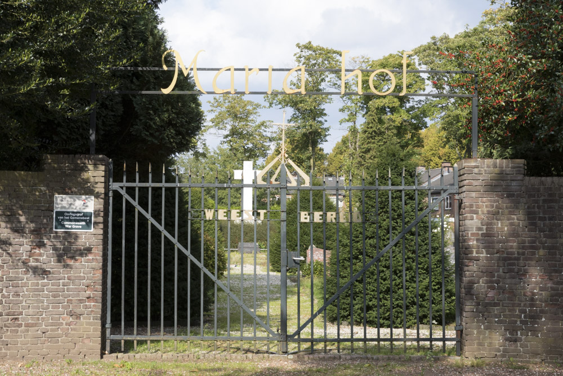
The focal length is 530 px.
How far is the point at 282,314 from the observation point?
689 cm

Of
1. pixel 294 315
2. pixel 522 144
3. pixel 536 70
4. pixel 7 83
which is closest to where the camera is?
pixel 7 83

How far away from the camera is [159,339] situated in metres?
6.71

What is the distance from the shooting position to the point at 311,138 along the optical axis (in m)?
35.7

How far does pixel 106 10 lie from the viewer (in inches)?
257

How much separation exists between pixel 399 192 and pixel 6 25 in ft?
22.0

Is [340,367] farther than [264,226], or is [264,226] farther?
[264,226]

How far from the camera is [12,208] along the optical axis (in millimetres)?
6672

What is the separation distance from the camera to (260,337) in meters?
6.70

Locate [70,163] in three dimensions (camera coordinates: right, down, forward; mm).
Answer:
(-2690, -315, 6715)

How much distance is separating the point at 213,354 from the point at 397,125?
2674 centimetres

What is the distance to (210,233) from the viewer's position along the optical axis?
18.5 m

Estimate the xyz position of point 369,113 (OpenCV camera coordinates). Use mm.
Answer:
(5021, -4262, 30266)

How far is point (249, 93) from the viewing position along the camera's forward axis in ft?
22.6

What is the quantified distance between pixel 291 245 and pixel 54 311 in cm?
1419

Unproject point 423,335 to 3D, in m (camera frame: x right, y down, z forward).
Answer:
(2.51, 2.61, 9.36)

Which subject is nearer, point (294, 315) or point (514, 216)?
point (514, 216)

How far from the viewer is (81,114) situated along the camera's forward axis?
6.65 metres

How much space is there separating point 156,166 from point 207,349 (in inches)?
177

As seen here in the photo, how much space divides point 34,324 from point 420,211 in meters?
6.62

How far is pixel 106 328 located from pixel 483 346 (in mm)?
4862

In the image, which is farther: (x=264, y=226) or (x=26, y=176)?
(x=264, y=226)

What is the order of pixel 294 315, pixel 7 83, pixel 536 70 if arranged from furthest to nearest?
pixel 294 315 → pixel 536 70 → pixel 7 83
